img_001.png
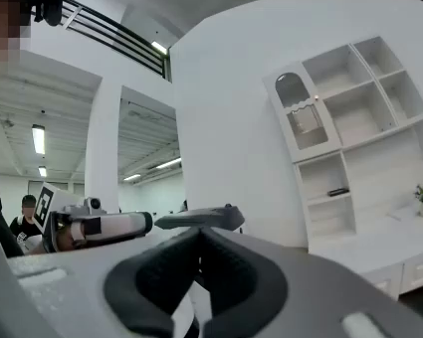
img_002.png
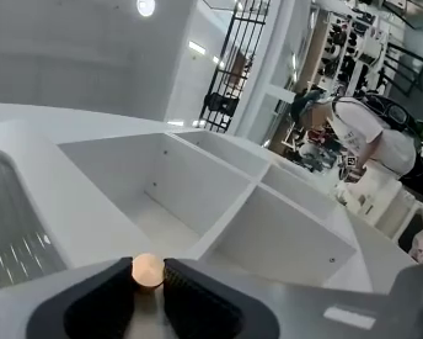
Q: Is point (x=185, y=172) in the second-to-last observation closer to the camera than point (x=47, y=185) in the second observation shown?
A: no
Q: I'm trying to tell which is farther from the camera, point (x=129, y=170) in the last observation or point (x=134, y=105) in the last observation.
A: point (x=134, y=105) in the last observation
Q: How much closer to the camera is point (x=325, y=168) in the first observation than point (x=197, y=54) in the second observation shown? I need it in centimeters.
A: 438.1 centimetres
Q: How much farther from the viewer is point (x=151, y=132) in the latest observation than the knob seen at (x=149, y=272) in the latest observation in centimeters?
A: 43.1 centimetres
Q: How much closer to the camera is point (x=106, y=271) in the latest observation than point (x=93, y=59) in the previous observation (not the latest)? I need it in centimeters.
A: 90.0 centimetres
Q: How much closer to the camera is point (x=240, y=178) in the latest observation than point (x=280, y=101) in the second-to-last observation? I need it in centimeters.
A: 40.0 centimetres
